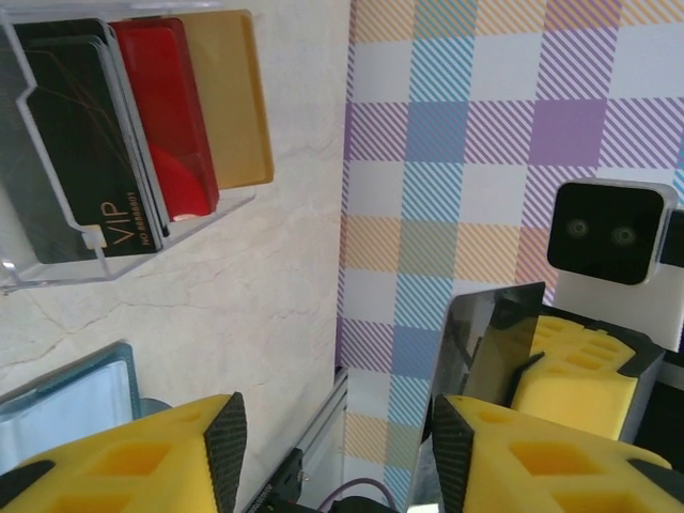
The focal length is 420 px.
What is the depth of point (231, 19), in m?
0.199
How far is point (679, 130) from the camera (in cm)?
53.5
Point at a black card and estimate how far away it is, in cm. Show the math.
Position in the image: (72, 106)
Edge pixels: (55, 38), (115, 256)
Apparent size = sqrt((115 - 55)^2 + (256 - 38)^2) = 226 px
Real size ≈ 8.6 cm
Distance = focal length * real size / apparent size = 420 * 8.6 / 226 = 16.0 cm
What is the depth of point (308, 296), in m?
0.525
